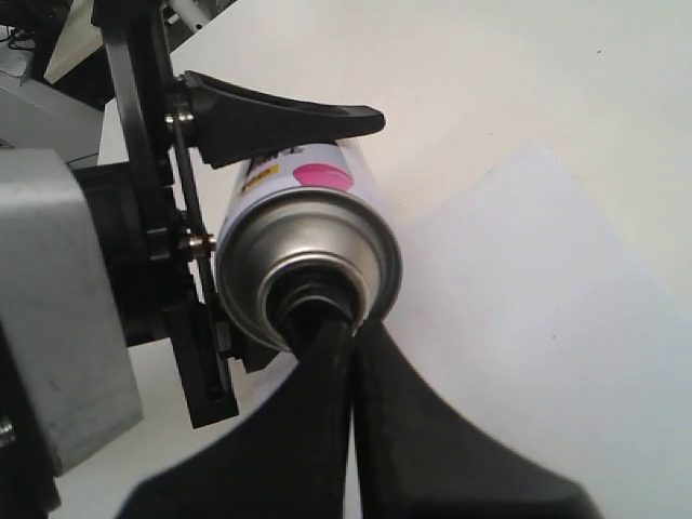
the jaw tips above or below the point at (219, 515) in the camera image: above
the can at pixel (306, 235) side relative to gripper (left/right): left
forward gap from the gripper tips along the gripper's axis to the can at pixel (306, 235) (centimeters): 5.6
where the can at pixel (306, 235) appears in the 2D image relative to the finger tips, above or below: above
